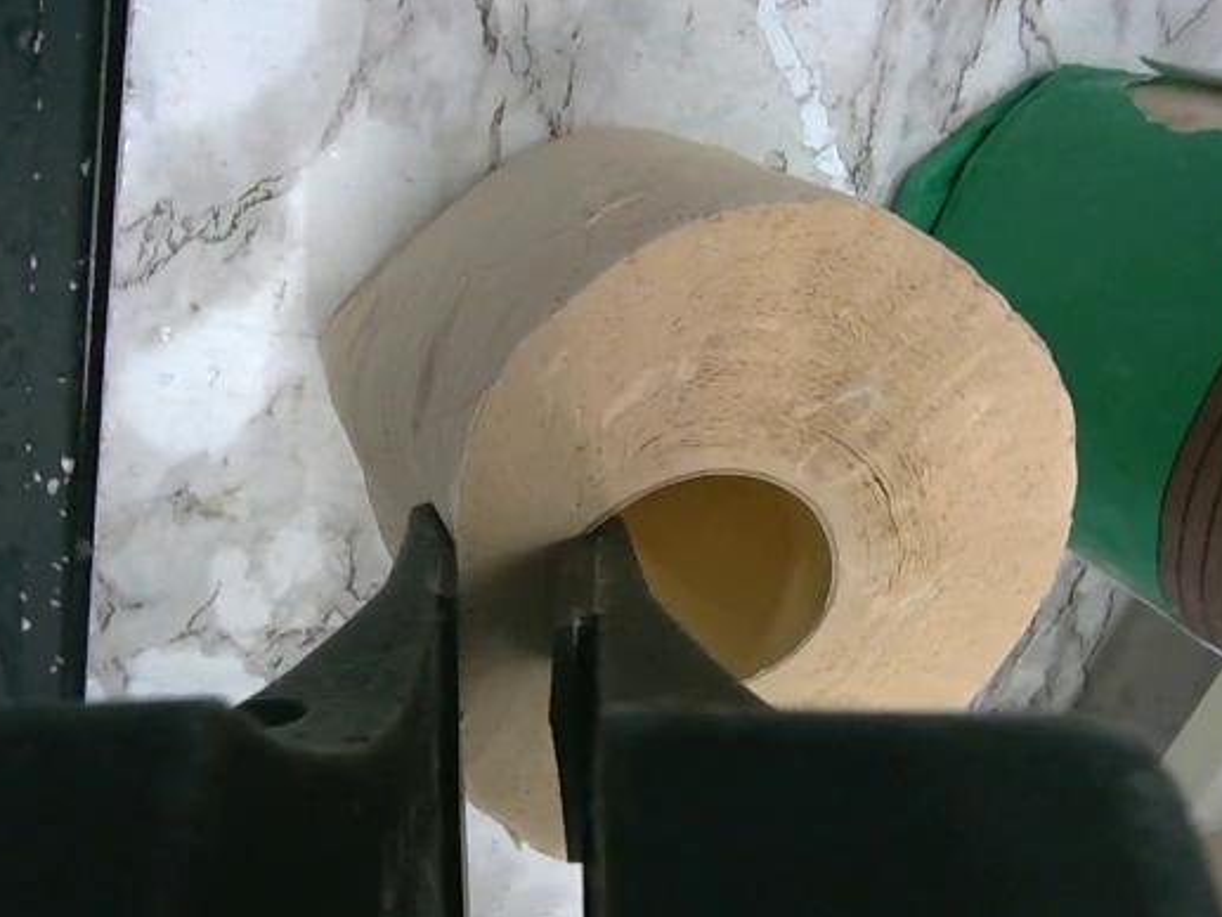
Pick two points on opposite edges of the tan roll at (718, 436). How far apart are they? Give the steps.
True size: about 8.6 cm
Edges: (455, 533), (1025, 325)
Size in the image = sqrt((1025 - 455)^2 + (533 - 325)^2) = 607 px
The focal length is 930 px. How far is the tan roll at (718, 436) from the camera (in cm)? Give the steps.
Depth = focal length * true size / size in the image = 930 * 8.6 / 607 = 13.2 cm
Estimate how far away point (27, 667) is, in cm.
23.1
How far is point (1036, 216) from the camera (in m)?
0.207
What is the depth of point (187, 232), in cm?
19.8
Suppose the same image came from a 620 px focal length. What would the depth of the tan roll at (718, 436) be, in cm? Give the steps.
Depth = focal length * true size / size in the image = 620 * 8.6 / 607 = 8.8 cm
